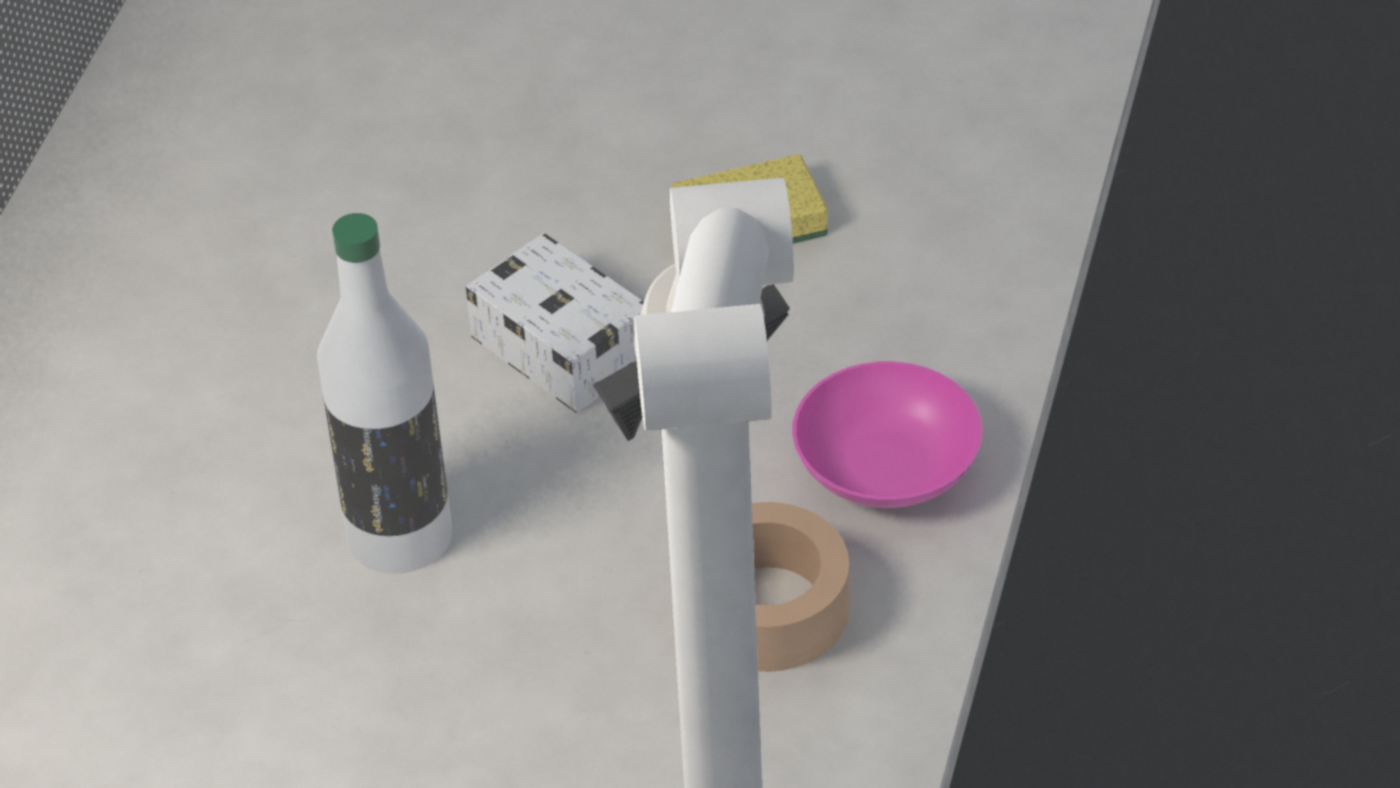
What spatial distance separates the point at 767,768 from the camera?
234.5cm

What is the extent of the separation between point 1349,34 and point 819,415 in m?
1.623

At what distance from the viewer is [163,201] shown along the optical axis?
9.045 feet

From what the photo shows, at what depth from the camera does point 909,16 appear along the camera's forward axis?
2.882 metres

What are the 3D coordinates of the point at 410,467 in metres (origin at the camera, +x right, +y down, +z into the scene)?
(-0.200, 0.051, 2.405)

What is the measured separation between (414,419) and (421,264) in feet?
1.117

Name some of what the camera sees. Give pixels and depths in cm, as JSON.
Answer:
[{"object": "box", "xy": [554, 320], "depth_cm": 256.9}]

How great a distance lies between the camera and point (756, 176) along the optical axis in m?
2.709

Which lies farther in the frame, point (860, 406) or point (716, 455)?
point (860, 406)

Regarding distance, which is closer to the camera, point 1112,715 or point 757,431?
point 757,431

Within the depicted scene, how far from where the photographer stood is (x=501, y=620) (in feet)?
8.016

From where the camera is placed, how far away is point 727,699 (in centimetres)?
187.5

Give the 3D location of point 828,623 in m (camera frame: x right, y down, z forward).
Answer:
(0.088, 0.157, 2.394)

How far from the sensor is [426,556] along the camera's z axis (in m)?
2.474

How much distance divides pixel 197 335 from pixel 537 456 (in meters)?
0.295

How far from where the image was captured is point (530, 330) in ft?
8.409

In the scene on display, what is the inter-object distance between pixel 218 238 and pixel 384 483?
0.398 meters
